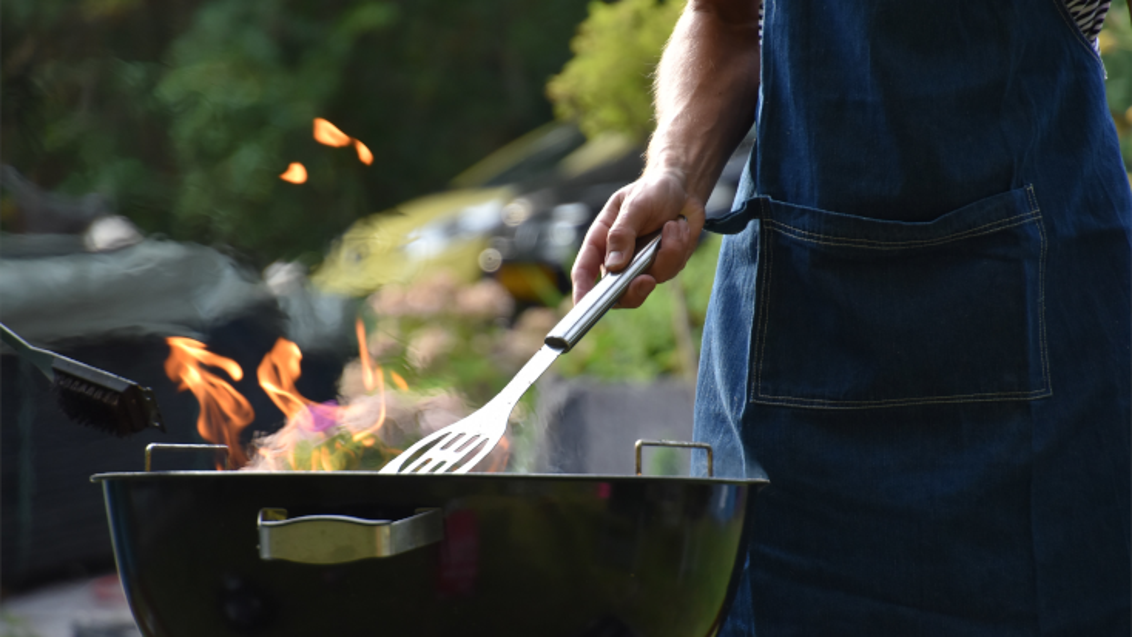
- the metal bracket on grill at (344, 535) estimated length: 0.13 meters
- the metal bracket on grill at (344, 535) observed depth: 1.12 meters
